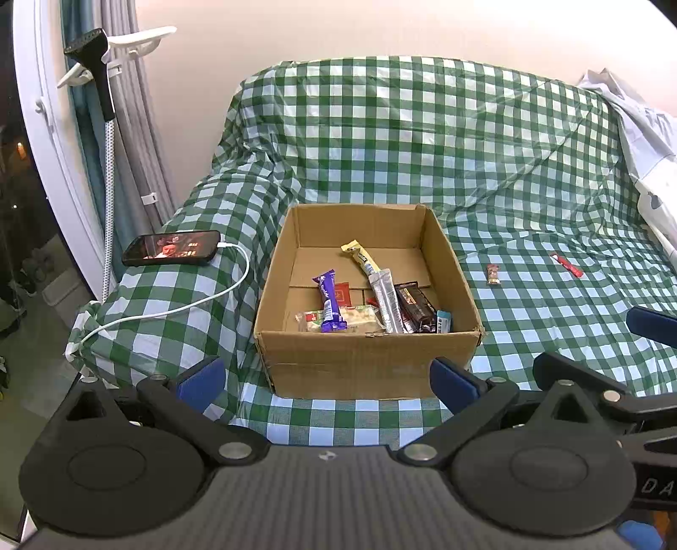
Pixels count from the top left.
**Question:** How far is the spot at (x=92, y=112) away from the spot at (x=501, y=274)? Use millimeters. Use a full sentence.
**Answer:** The estimated distance from the spot at (x=501, y=274) to the spot at (x=92, y=112) is 1123 millimeters.

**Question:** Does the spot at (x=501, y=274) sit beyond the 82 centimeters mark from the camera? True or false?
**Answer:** False

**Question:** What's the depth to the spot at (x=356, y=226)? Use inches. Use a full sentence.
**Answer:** The spot at (x=356, y=226) appears at a camera distance of 25.0 inches.

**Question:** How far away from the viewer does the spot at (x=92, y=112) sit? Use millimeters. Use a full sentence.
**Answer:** The spot at (x=92, y=112) lies at roughly 584 millimeters from the camera.

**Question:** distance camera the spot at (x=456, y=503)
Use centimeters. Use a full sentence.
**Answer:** The distance from the camera to the spot at (x=456, y=503) is 4.2 centimeters.

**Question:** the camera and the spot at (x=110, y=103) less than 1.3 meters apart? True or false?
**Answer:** True

